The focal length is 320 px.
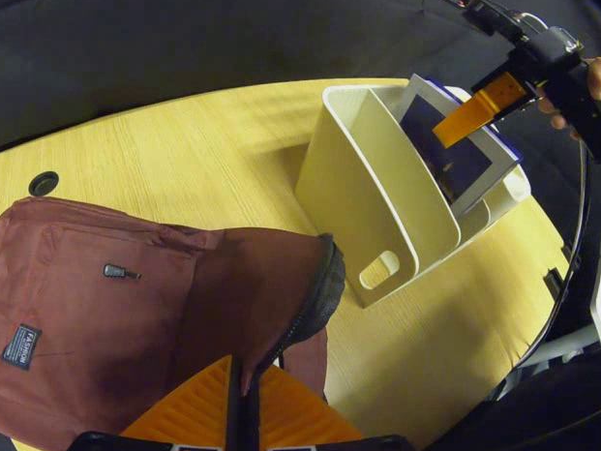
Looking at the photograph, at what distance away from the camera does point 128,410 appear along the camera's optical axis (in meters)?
0.20

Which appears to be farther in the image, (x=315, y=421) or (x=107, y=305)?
(x=107, y=305)

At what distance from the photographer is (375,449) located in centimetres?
6.3

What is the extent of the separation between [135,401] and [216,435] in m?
0.21

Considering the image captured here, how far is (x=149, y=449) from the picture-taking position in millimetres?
54

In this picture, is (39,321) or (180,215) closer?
(39,321)

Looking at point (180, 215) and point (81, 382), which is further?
point (180, 215)

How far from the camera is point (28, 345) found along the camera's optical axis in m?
0.19

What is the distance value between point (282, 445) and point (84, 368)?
24.7 centimetres

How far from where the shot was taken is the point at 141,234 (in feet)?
0.98

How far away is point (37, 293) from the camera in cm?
22.4

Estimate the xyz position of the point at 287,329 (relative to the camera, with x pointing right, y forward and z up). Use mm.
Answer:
(-4, 132, -53)

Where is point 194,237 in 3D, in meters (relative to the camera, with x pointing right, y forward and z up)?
(-0.108, 0.303, -0.014)

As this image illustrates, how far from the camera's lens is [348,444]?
0.07m

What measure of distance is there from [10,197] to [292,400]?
1.609 ft

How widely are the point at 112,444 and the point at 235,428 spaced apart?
40 mm

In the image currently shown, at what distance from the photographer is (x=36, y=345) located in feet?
0.64

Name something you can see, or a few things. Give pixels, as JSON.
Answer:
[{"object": "maroon fabric schoolbag", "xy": [82, 312]}]
